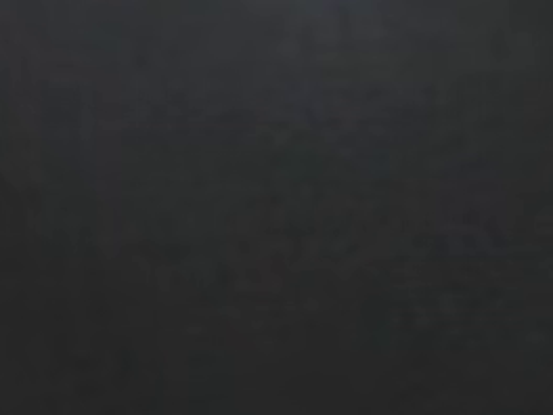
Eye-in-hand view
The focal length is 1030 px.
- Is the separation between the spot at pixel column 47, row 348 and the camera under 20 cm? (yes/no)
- No
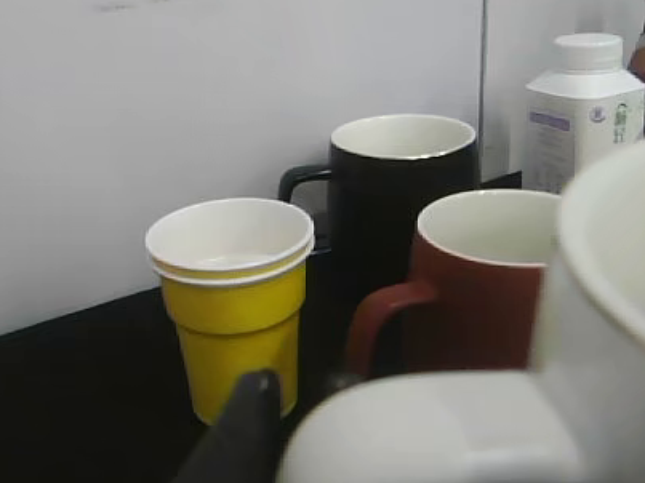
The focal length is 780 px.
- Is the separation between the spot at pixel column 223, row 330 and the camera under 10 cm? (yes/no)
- No
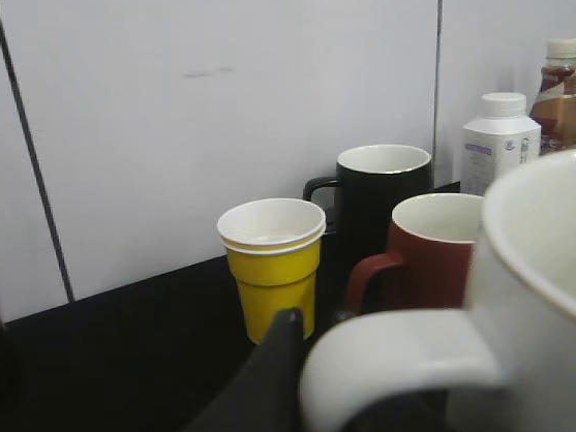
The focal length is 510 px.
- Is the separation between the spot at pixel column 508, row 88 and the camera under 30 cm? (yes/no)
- No
